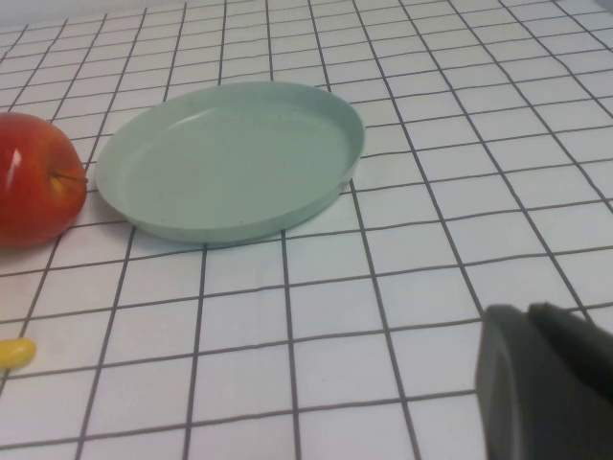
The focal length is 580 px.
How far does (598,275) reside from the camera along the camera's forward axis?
31.9cm

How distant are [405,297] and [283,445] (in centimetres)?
10.6

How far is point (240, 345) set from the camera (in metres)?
0.307

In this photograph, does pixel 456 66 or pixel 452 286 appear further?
pixel 456 66

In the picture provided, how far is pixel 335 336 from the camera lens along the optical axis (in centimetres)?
30.5

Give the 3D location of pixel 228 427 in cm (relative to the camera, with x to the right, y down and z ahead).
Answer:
(-3.5, 8.6, 27.2)

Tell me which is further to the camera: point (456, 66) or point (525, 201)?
point (456, 66)

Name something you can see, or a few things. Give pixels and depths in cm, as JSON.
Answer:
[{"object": "apple", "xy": [34, 177], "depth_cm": 34.3}, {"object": "green-blue plate", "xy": [230, 158], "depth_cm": 43.2}]

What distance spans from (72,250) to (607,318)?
315mm

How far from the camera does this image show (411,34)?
566mm

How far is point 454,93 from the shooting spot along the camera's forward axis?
1.564ft

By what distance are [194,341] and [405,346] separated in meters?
0.111

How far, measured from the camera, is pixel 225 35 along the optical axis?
0.607 metres

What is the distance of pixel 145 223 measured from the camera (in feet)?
1.191

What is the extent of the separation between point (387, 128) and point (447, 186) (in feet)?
0.274

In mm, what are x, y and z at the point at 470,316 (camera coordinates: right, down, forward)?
(87, 39, 307)

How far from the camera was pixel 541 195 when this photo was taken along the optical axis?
37.3 centimetres

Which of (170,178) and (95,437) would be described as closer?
(95,437)
